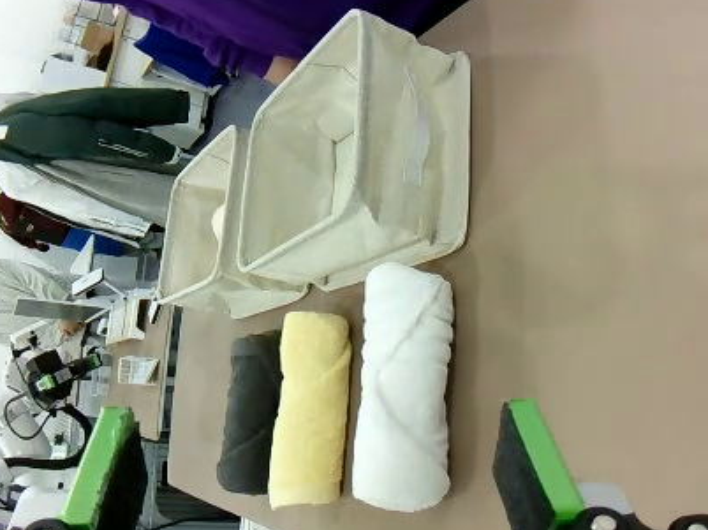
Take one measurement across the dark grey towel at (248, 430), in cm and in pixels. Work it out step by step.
Actual size ≈ 21.1 cm
Opposite edges: (241, 491), (260, 332)
Size in the image = sqrt((260 - 241)^2 + (491 - 332)^2) = 160 px
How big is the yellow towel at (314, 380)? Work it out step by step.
Actual size ≈ 20.9 cm
Opposite edges: (303, 503), (320, 314)
Size in the image = sqrt((320 - 303)^2 + (503 - 314)^2) = 190 px
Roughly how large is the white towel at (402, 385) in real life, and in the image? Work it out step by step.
Actual size ≈ 20.9 cm
Opposite edges: (399, 509), (406, 268)
Size in the image = sqrt((406 - 399)^2 + (509 - 268)^2) = 241 px
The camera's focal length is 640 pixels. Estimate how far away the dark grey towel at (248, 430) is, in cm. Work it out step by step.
Depth = focal length * actual size / size in the image = 640 * 21.1 / 160 = 84.4 cm
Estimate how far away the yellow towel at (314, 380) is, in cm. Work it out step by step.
Depth = focal length * actual size / size in the image = 640 * 20.9 / 190 = 70.4 cm
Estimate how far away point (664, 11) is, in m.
0.426
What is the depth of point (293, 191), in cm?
81.3
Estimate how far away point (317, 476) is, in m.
0.659
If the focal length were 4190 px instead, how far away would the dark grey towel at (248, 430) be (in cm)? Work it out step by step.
Depth = focal length * actual size / size in the image = 4190 * 21.1 / 160 = 552.6 cm
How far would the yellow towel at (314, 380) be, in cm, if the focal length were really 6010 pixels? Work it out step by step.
Depth = focal length * actual size / size in the image = 6010 * 20.9 / 190 = 661.1 cm
